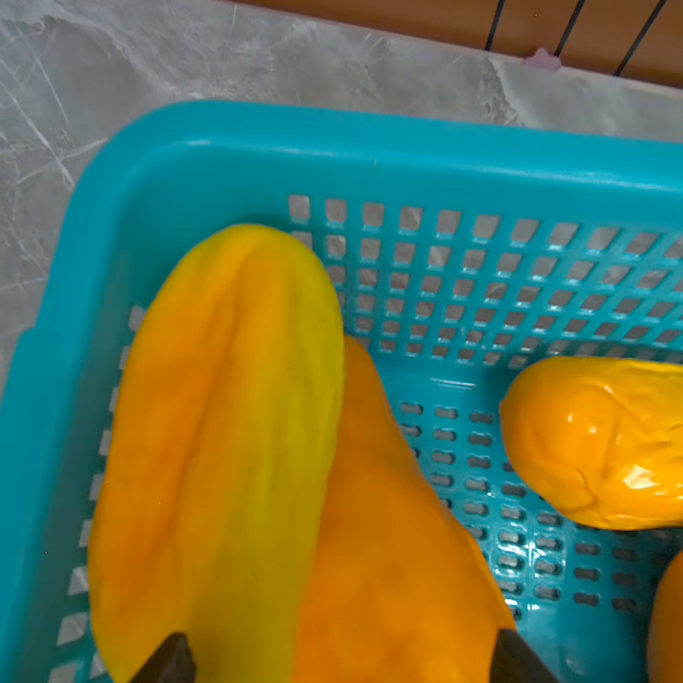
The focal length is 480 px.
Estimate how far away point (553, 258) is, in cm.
15.3
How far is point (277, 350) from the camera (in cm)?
11.3
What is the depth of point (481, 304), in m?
0.17
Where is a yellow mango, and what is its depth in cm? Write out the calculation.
Position in the image: (232, 385)
Edge pixels: (106, 468), (321, 510)
Span in pixels = sqrt((321 - 106)^2 + (510 - 468)^2) = 219 px
Physical span ≈ 5.0 cm
Distance = focal length * physical span / span in pixels = 480 * 5.0 / 219 = 11.0 cm
